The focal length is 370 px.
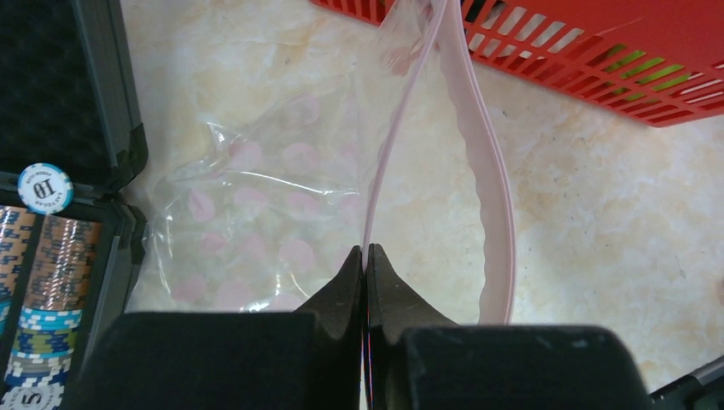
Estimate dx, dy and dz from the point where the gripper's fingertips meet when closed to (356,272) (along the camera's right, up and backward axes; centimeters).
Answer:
(-0.4, -0.1, 3.6)

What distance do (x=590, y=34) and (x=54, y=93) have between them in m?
0.396

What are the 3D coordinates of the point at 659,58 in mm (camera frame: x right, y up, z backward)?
(218, 110, -272)

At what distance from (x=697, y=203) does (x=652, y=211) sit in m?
0.049

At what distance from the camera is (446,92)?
37.0 centimetres

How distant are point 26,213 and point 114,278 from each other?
81mm

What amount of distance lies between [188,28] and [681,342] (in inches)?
22.68

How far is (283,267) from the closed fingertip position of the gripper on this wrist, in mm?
215

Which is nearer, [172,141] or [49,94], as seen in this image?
[49,94]

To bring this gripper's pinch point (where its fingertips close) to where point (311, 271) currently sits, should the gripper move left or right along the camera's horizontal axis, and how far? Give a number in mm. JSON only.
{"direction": "left", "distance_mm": 53}

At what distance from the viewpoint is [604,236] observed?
0.363m

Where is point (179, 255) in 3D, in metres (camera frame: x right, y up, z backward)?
(-0.175, -0.047, -0.342)

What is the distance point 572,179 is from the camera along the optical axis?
36.7 centimetres

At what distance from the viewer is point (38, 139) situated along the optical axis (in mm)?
287

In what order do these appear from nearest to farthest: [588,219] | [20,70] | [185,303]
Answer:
[20,70], [185,303], [588,219]

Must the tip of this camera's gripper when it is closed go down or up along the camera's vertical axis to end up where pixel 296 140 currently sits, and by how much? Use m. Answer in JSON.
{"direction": "up", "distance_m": 0.082}

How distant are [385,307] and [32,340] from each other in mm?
311

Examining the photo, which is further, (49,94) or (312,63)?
(312,63)

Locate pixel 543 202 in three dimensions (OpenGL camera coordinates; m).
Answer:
(0.174, 0.002, -0.364)

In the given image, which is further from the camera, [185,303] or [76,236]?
[185,303]

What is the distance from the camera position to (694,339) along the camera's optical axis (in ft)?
1.169

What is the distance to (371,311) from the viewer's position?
0.286 ft

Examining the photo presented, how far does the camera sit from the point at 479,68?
0.375 meters

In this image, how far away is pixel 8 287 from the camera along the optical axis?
0.906 feet

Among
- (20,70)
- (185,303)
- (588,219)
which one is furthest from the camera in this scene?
(588,219)

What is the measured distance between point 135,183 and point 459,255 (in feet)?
1.038

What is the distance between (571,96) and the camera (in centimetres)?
36.3
